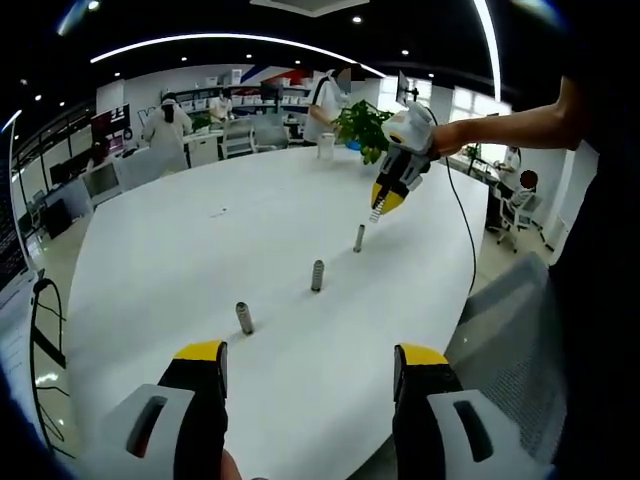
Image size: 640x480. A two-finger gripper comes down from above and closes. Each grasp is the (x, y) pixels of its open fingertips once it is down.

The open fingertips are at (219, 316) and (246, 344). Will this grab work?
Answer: No

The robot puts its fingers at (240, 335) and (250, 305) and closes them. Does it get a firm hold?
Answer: Yes

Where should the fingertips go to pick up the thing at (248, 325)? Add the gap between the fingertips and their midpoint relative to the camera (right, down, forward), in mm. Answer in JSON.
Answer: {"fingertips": [[231, 323], [258, 316]], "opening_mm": 36, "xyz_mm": [-88, 90, 248]}

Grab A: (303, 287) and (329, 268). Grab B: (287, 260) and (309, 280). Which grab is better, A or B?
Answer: A

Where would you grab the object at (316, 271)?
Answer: [[300, 279], [333, 276]]

